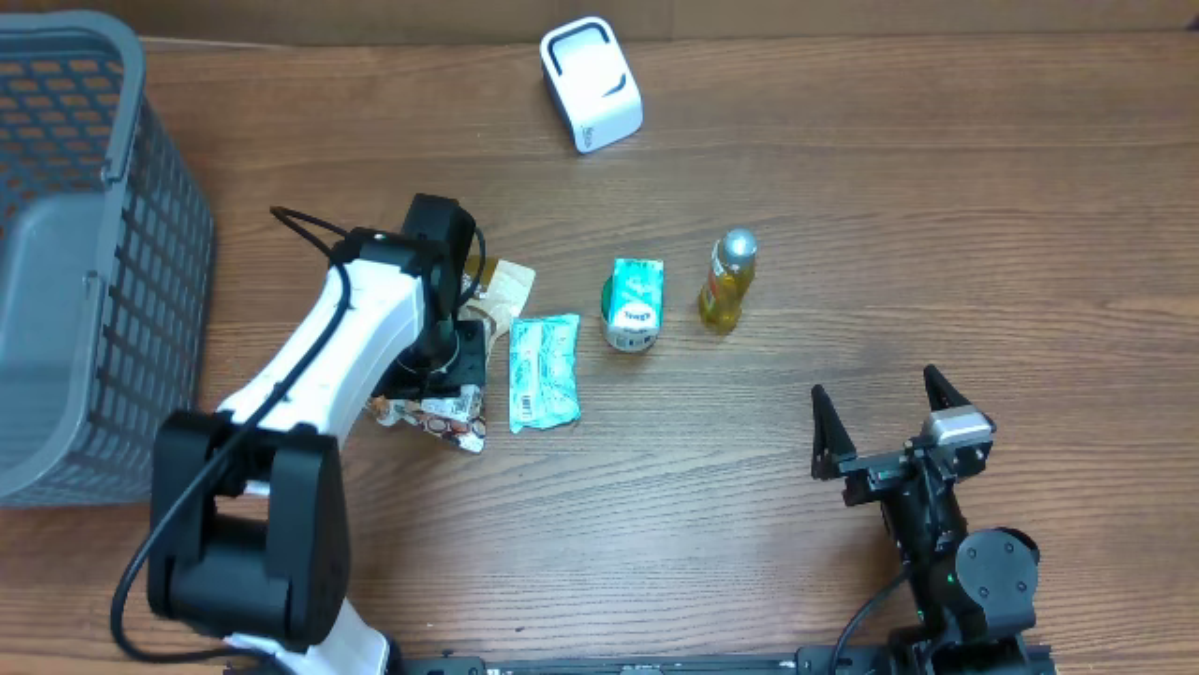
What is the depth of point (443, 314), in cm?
66.2
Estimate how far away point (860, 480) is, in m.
0.69
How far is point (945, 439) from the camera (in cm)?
75.3
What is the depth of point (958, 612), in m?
0.63
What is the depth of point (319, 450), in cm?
44.5
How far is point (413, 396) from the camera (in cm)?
79.1
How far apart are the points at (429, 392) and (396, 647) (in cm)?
22.1
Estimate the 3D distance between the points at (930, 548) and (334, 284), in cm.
49.1
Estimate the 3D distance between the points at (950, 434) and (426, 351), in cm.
45.5
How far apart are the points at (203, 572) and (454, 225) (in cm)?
35.9
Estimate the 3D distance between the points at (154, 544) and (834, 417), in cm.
51.1
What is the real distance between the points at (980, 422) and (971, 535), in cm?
13.2
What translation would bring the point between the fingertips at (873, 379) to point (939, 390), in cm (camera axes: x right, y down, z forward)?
5.2, 0.9, -1.3
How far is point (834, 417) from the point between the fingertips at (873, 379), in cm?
6.3
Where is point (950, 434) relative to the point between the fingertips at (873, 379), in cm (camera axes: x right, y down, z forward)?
6.2, 4.6, -1.4
